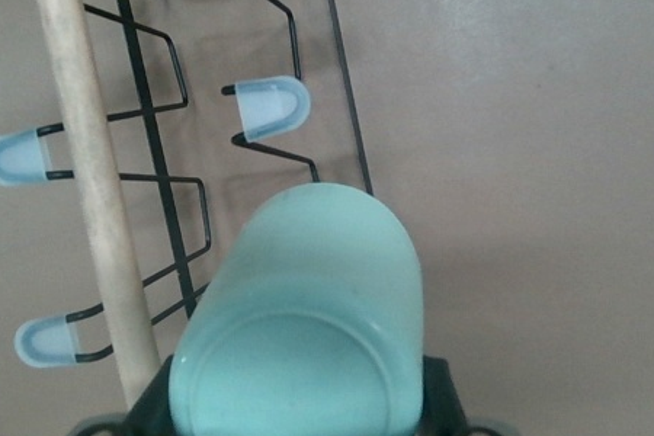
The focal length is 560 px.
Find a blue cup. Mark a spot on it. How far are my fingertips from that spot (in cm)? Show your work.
Where the fingertips would meet: pixel (311, 384), depth: about 16.4 cm
Blue cup: pixel (297, 369), depth: about 11.6 cm
Forward = object depth - fingertip depth = 11.6 - 16.4 = -4.8 cm
Right of the fingertips: about 0.0 cm
Down from the fingertips: about -2.1 cm
Total distance = sqrt(forward^2 + right^2 + down^2) = sqrt((-4.8)^2 + 0.0^2 + (-2.1)^2) = 5.2 cm
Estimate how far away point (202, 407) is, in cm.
11.9
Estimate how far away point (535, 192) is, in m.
0.325
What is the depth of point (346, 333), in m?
0.114
